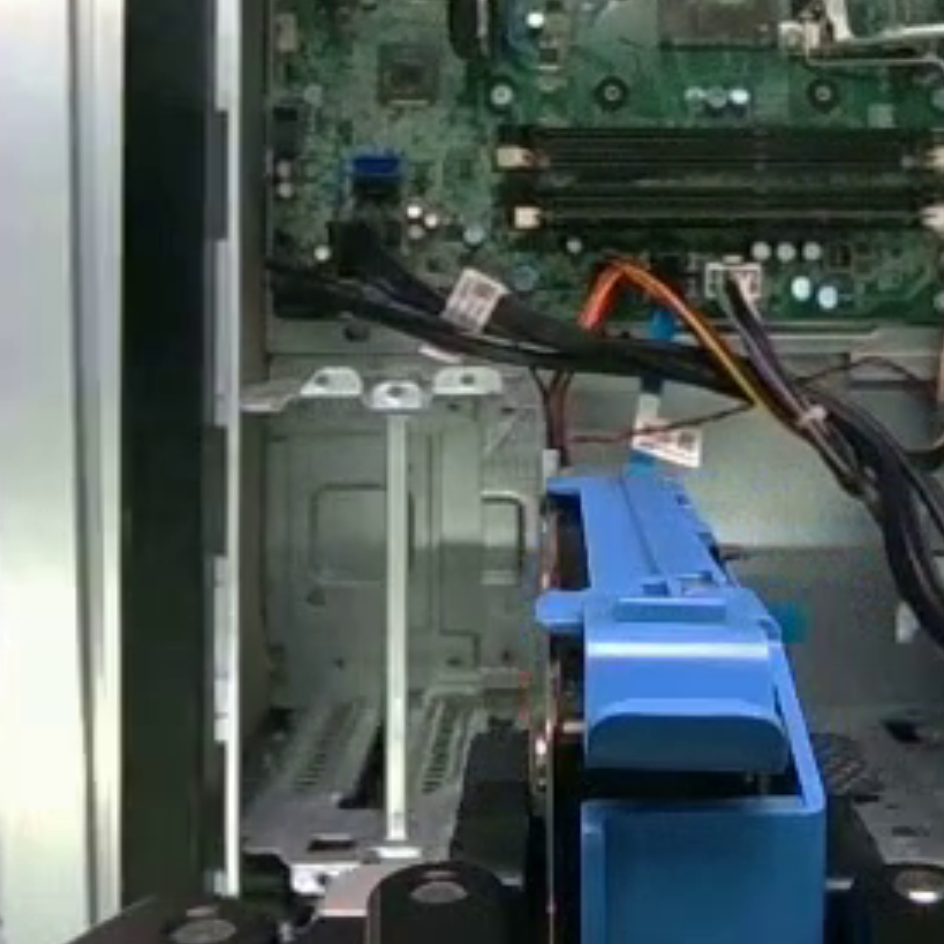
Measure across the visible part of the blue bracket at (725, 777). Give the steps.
True size ≈ 2.0 cm
Edges: (589, 791), (816, 769)
Apparent size = sqrt((816 - 589)^2 + (791 - 769)^2) = 228 px
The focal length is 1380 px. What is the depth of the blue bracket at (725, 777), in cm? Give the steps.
Distance from the camera = focal length * true size / apparent size = 1380 * 2.0 / 228 = 12.1 cm
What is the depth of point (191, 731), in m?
0.321
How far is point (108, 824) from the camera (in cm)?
49.6
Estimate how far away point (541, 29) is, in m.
0.483
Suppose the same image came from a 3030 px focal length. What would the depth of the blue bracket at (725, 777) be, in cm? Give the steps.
Distance from the camera = focal length * true size / apparent size = 3030 * 2.0 / 228 = 26.6 cm
